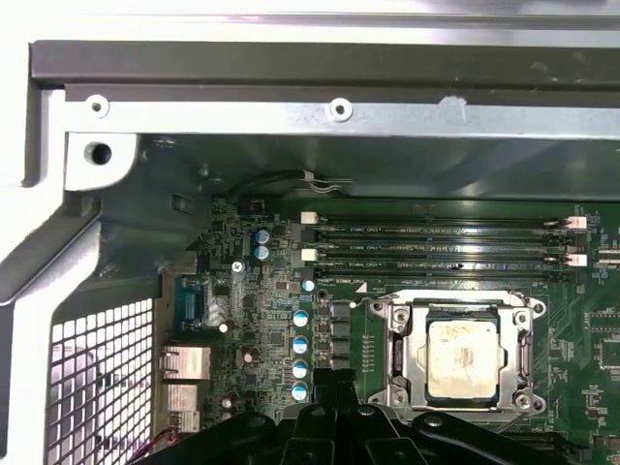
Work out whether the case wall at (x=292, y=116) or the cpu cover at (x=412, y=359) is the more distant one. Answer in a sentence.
Of the pair the case wall at (x=292, y=116) and the cpu cover at (x=412, y=359), the one farther out is the cpu cover.
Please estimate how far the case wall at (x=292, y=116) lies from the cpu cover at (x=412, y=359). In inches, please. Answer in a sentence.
The estimated distance from the cpu cover at (x=412, y=359) to the case wall at (x=292, y=116) is 7 in.
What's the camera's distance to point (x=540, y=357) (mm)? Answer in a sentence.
Point (x=540, y=357) appears at a camera distance of 222 mm.
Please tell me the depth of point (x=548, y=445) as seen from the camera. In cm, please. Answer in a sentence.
The distance from the camera to point (x=548, y=445) is 22 cm.
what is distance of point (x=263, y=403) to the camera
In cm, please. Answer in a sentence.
The distance from the camera to point (x=263, y=403) is 22 cm.
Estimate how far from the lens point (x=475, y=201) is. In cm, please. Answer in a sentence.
Relative to the camera, point (x=475, y=201) sits at a depth of 22 cm.
